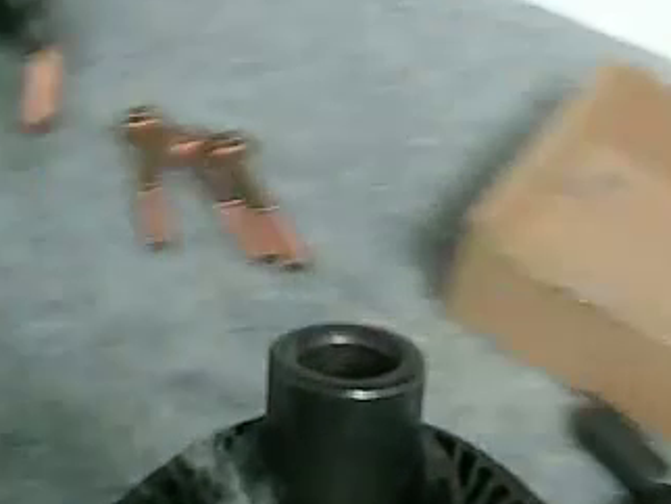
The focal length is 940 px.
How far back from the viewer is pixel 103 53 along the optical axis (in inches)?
17.69

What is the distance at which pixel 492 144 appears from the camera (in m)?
0.444

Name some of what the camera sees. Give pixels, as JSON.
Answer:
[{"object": "sleeve", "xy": [344, 380]}]

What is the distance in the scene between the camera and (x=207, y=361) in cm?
33.7

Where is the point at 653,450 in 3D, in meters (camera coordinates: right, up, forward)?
(0.111, -0.070, 0.323)

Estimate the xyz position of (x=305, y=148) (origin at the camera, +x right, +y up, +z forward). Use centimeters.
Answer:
(-1.3, 4.6, 42.3)

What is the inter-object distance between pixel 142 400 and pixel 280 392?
0.739 ft

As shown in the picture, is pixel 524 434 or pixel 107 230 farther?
pixel 107 230

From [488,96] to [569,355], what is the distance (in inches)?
6.66

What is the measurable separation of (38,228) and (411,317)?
14.7 cm

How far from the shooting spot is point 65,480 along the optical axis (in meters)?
0.299

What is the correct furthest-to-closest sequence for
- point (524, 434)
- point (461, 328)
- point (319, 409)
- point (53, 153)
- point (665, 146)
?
point (665, 146), point (53, 153), point (461, 328), point (524, 434), point (319, 409)

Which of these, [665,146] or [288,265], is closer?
[288,265]

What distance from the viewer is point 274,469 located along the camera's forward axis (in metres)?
0.109

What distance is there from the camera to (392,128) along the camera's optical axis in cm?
44.2

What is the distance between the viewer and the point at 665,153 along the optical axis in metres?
0.451

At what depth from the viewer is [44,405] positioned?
12.46 inches

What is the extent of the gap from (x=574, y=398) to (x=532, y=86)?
195 mm
